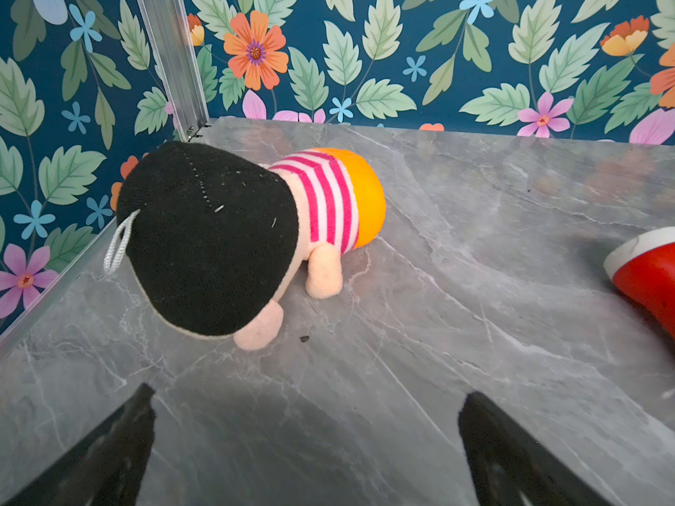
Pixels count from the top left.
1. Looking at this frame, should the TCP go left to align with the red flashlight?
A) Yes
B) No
B
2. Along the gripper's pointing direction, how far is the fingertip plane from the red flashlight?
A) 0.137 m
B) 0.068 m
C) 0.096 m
C
